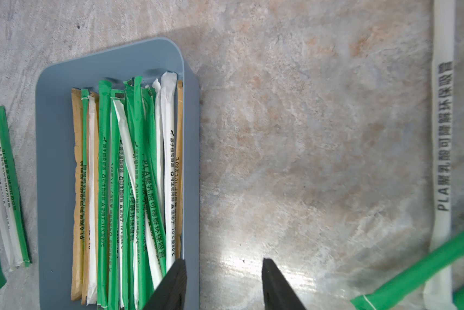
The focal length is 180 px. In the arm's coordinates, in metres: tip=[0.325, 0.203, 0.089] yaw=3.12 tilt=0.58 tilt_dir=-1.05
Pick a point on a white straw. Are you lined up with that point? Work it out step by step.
White straw: pixel (441, 170)
Spot straight below the gripper: (255, 226)
Gap right in the image: about 0.127 m
Gap up in the image: about 0.049 m
Image right, in the arm's axes = (cos(yaw), sin(yaw)) = (cos(3.12), sin(3.12)) = (-1.000, 0.022)
Image up, in the arm's axes = (-sin(yaw), cos(yaw)) = (-0.022, -1.000)
Move = gap right * image right + gap up * image up = 0.127 * (-1.000, 0.022) + 0.049 * (-0.022, -1.000) = (-0.128, -0.046) m
Goal = tip + move = (0.325, 0.203) + (-0.128, -0.046) = (0.197, 0.157) m
Length of the move = sqrt((-0.128)^2 + (-0.046)^2) = 0.136 m
Lined up (within 0.02 m)? 0.136 >= 0.02, so no
